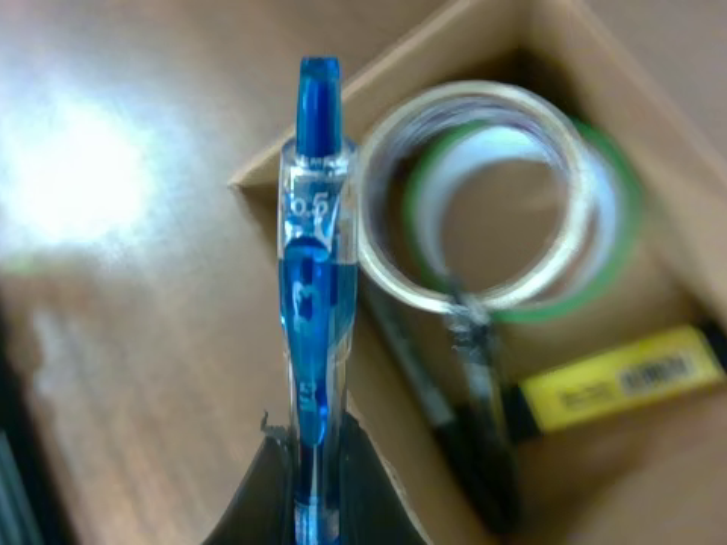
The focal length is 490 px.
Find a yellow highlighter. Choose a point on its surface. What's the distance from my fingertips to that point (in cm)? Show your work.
Where the fingertips would meet: pixel (318, 451), depth ≈ 9.5 cm
Yellow highlighter: pixel (682, 361), depth ≈ 20.8 cm
Ahead = object depth - fingertip depth = 20.8 - 9.5 = 11.3 cm
Right of the fingertips ≈ 15.5 cm
Down from the fingertips ≈ 0.3 cm
Total distance = √(ahead² + right² + down²) = √(11.3² + 15.5² + 0.3²) = 19.2 cm
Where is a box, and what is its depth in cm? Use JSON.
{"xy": [679, 73], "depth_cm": 23.2}
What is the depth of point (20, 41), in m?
0.401
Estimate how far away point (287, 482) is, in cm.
7.1
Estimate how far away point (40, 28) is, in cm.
39.3
